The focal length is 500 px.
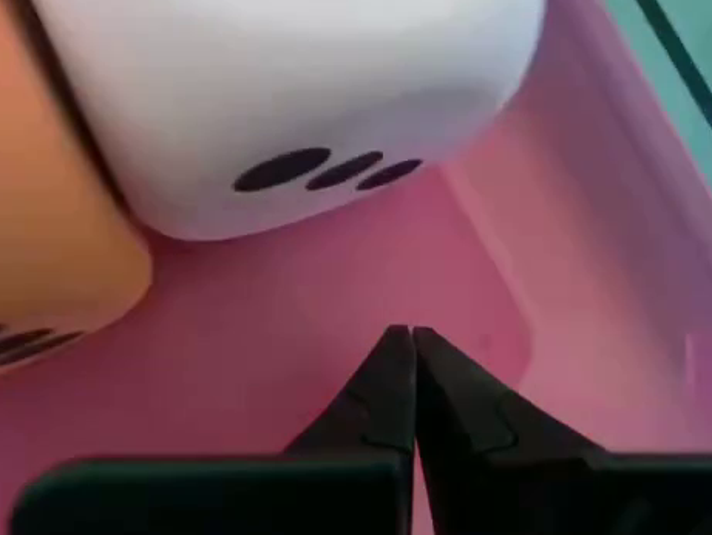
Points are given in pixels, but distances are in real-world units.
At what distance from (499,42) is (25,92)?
6.9 cm

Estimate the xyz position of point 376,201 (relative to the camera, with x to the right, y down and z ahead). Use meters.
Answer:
(0.006, -0.019, 0.144)

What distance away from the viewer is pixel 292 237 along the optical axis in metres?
0.137

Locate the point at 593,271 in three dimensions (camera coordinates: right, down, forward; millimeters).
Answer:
(77, 1, 159)

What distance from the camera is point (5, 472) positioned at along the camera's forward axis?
0.114 meters

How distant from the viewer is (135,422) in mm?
122

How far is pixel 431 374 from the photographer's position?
83mm

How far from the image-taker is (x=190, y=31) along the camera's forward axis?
6.2 cm

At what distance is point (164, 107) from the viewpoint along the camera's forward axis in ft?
0.216

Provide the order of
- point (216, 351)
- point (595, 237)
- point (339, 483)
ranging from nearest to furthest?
point (339, 483) < point (216, 351) < point (595, 237)

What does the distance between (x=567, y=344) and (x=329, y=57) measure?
121mm

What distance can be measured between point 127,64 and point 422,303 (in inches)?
3.94

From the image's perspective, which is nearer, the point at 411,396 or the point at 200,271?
the point at 411,396

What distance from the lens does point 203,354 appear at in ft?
0.418

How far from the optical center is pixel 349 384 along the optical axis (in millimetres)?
78

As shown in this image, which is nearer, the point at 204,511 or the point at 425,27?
the point at 204,511

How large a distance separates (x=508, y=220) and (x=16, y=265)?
128mm

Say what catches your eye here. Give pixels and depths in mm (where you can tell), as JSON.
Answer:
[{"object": "pale pink die", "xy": [295, 81], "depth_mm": 68}, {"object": "red tray", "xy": [680, 319]}]
